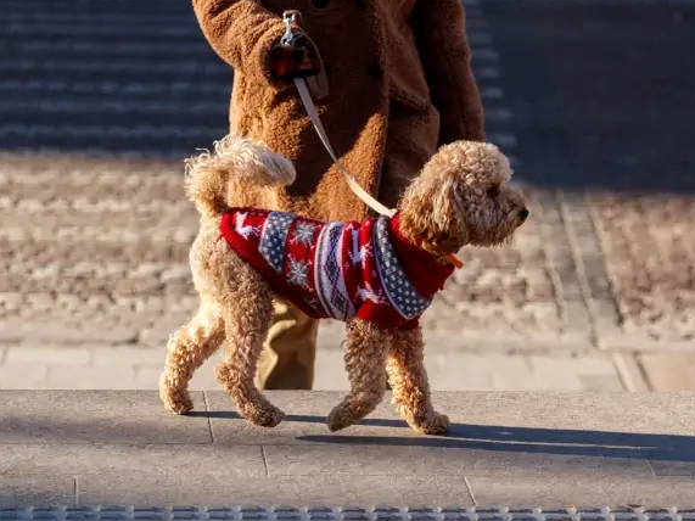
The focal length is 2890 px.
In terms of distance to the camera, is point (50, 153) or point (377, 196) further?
point (50, 153)

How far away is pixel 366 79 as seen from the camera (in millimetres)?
10008

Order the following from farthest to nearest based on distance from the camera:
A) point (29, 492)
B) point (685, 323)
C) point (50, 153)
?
point (50, 153) > point (685, 323) > point (29, 492)

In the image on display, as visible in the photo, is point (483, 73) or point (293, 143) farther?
point (483, 73)

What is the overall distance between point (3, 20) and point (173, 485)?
50.1 feet

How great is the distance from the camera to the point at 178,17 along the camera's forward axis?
81.1 feet

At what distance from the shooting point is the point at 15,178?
18.5m

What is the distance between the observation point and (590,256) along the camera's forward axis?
670 inches

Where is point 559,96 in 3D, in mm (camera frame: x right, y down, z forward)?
(1602, -1239, 21887)

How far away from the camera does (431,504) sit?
926 cm

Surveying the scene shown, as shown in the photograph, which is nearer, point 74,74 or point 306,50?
point 306,50

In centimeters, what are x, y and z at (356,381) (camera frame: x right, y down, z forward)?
(3, 40, 959)

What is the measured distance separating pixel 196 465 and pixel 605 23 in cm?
1603

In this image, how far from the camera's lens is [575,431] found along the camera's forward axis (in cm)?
1079

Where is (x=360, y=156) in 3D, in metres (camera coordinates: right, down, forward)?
(0.05, -0.36, 10.08)

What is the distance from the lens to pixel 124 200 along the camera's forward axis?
18.1 meters

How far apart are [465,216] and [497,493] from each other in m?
1.07

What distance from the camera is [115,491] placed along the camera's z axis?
362 inches

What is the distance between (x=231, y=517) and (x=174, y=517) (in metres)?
0.19

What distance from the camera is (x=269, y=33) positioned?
9.47 m

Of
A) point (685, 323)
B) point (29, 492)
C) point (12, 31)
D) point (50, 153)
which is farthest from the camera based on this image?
point (12, 31)

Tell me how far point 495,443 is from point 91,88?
11.8m

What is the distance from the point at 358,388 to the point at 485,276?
6.95 meters
